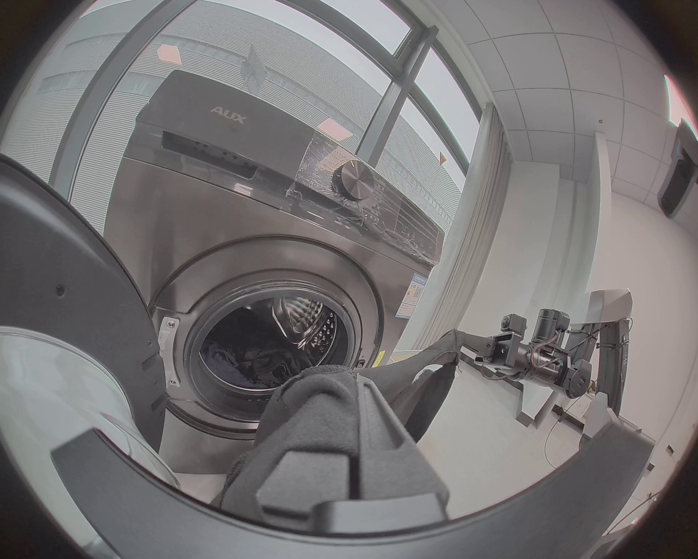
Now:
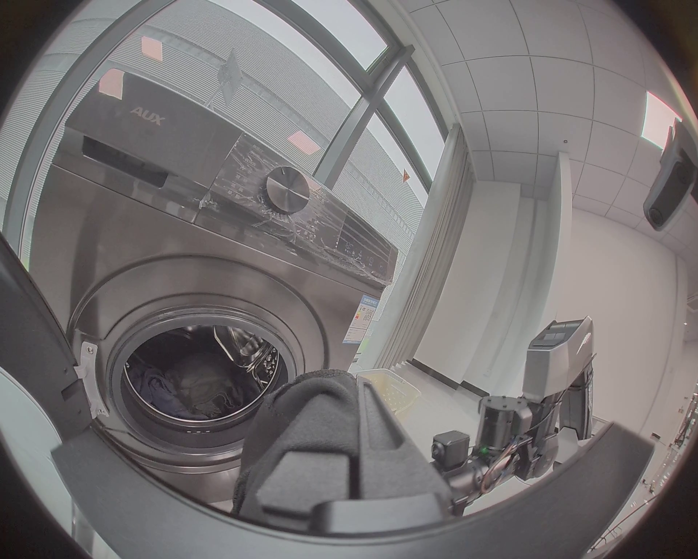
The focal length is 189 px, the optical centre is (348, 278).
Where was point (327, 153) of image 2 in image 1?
[364, 140]
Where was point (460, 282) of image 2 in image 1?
[499, 268]
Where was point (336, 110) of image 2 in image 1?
[367, 98]
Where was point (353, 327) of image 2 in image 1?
[405, 303]
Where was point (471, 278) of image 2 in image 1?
[510, 264]
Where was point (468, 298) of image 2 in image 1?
[507, 284]
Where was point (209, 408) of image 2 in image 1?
[269, 378]
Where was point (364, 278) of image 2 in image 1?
[417, 258]
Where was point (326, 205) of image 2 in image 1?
[385, 192]
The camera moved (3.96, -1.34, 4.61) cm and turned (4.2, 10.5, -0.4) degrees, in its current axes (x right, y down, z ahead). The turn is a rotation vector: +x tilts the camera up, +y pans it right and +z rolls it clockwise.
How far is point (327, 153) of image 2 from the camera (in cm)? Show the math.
Match in image 1: (364, 140)
Lens distortion: too large to triangulate
Estimated depth ≈ 101.1 cm
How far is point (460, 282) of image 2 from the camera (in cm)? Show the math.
Match in image 1: (499, 268)
Lens distortion: too large to triangulate
Estimated depth ≈ 223.7 cm
